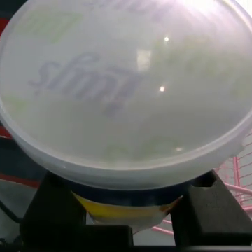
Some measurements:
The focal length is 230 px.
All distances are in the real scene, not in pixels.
* **the spot at pixel 29,177 to the spot at pixel 3,223 dist:** 24.0 cm
* **camera range to the spot at pixel 15,211:** 101.9 cm
* **distance from camera to the spot at pixel 2,164:** 103.6 cm
* **depth reading for the spot at pixel 3,223:** 99.7 cm
* **the spot at pixel 26,185 camera depth:** 106.9 cm
* **dist the spot at pixel 26,185 to the spot at pixel 15,211:** 12.6 cm
